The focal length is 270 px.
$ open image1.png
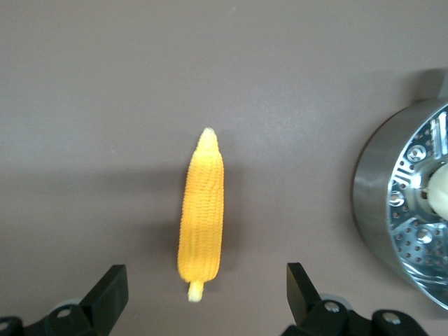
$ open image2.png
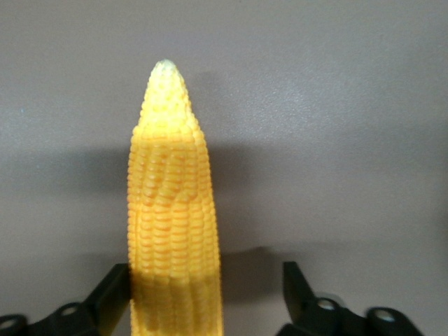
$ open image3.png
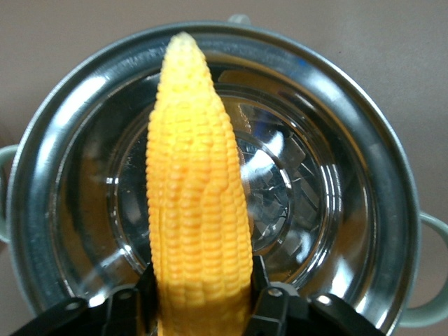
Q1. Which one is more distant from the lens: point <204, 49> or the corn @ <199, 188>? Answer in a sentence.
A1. Of point <204, 49> and the corn @ <199, 188>, the one sitting further away is point <204, 49>.

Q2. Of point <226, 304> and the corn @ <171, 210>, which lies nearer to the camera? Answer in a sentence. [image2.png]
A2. Between point <226, 304> and the corn @ <171, 210>, the lens is nearest to the corn @ <171, 210>.

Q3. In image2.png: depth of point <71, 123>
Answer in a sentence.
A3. The depth of point <71, 123> is 15.3 centimetres.

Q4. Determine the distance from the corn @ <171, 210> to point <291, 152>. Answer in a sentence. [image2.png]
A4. The Euclidean distance from the corn @ <171, 210> to point <291, 152> measures 7.4 centimetres.

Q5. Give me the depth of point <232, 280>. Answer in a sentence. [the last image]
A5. The scene depth at point <232, 280> is 12.9 centimetres.

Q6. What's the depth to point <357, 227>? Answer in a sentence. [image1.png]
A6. Point <357, 227> lies at roughly 33.8 centimetres from the camera.

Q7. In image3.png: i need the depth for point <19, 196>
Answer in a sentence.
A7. Looking through the camera, point <19, 196> is about 15.3 centimetres away.

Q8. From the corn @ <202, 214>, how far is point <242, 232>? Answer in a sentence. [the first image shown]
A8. The distance of the corn @ <202, 214> from point <242, 232> is about 6.8 centimetres.

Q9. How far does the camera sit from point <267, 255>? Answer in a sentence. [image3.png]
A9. The distance from the camera to point <267, 255> is 23.5 centimetres.

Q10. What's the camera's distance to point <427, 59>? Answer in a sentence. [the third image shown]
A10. Seen from the camera, point <427, 59> lies at a depth of 24.5 centimetres.

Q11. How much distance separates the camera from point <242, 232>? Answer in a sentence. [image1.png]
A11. The distance between the lens and point <242, 232> is 34.0 centimetres.

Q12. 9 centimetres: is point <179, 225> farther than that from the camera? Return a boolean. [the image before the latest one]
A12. True

